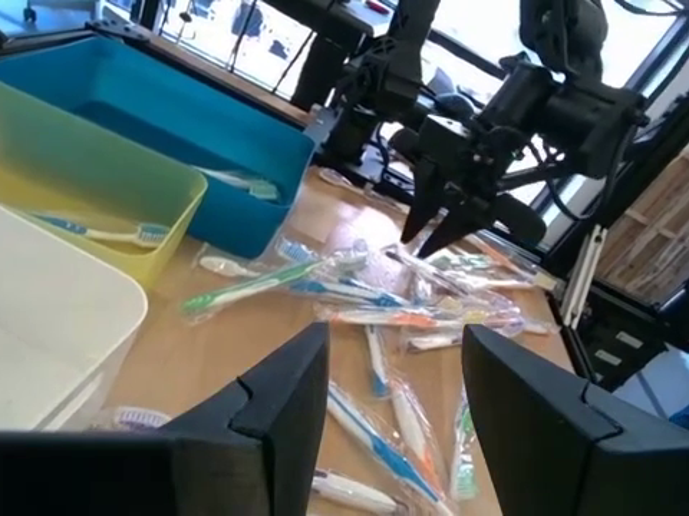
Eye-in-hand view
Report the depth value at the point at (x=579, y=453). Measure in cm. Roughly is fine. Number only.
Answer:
6
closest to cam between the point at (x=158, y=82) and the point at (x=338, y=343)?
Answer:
point at (x=338, y=343)
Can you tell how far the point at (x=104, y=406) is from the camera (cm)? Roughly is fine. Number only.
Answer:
26
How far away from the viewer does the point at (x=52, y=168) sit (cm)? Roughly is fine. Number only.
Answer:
37
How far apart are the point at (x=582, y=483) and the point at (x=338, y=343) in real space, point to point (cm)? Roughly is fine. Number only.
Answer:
33
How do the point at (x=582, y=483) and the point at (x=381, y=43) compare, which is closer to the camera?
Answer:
point at (x=582, y=483)
